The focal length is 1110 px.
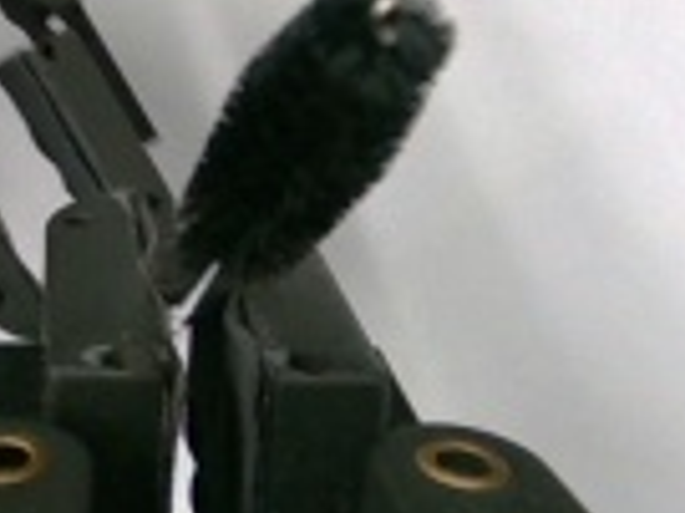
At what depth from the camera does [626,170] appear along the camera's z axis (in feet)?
0.834

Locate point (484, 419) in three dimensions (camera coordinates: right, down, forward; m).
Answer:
(0.025, 0.031, 0.228)

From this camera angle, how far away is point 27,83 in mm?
165

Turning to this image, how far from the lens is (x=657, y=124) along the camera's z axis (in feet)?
0.850

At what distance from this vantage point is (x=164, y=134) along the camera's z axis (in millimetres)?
271

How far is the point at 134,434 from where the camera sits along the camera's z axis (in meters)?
0.078

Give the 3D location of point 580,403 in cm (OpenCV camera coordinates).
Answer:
(4.3, 2.8, 22.9)

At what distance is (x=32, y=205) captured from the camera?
0.263m

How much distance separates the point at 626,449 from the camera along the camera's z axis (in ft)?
0.734

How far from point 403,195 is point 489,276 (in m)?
0.027

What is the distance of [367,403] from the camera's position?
79 millimetres

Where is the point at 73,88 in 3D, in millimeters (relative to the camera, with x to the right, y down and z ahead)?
(-41, -26, 165)

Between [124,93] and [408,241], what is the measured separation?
0.092m

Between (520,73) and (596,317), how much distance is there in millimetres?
63

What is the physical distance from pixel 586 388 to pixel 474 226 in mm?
41

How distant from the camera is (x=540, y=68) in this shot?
0.269 metres
